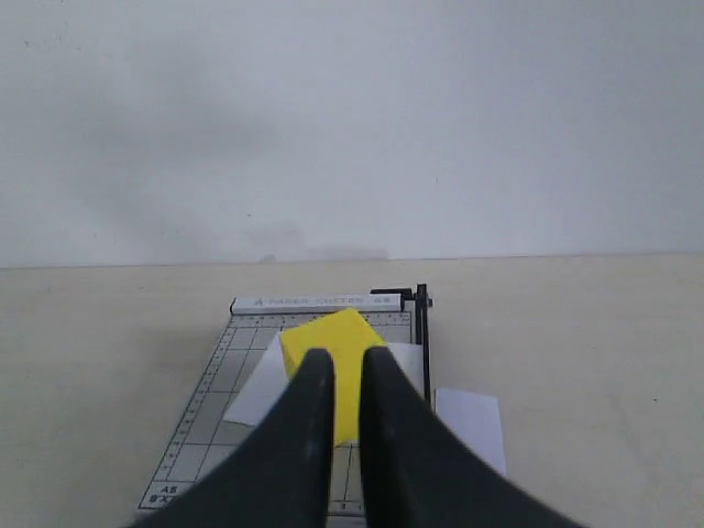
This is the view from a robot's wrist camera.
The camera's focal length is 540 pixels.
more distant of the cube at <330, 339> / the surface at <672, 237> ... the surface at <672, 237>
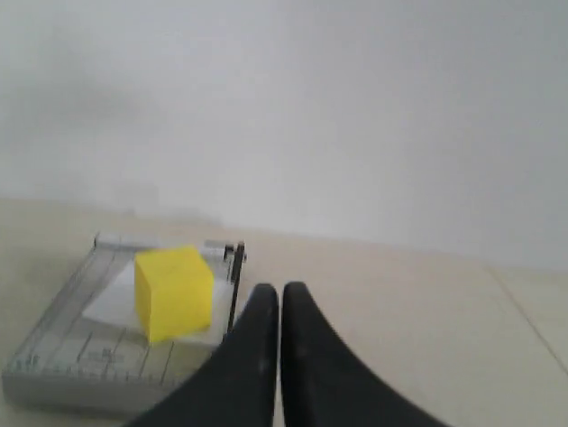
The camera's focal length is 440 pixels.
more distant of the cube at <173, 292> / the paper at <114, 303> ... the paper
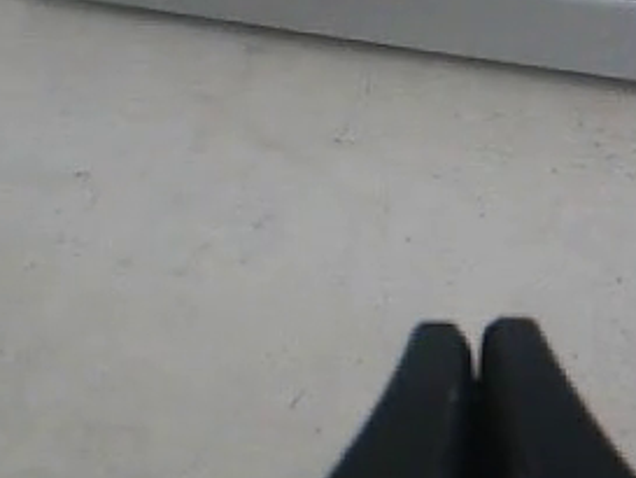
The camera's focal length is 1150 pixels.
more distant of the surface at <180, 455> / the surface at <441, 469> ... the surface at <180, 455>
